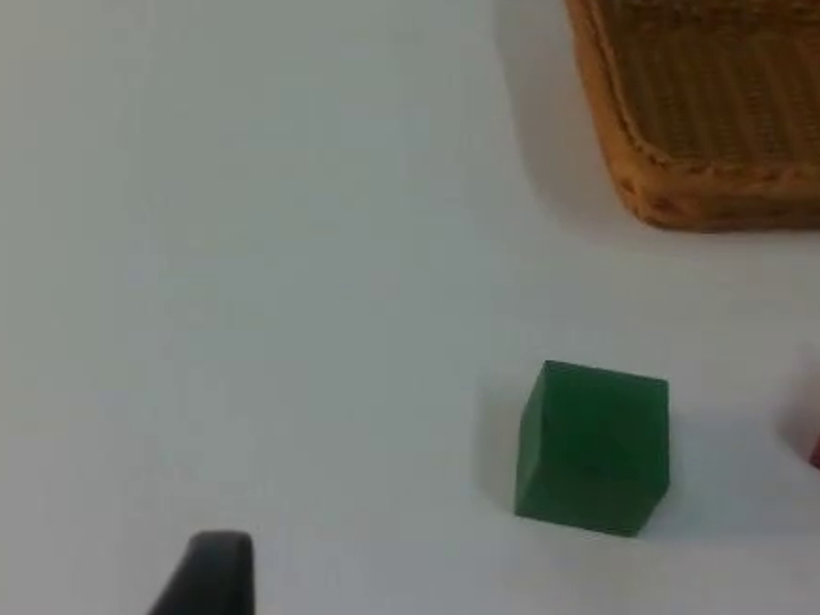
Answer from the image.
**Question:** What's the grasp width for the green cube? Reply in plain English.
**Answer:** Maybe 6.1 cm.

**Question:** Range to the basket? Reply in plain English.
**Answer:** About 51.5 cm.

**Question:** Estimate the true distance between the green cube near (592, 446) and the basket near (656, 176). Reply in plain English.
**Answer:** Estimated: 13.7 cm.

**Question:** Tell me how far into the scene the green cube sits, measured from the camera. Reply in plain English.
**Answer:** Maybe 44.8 cm.

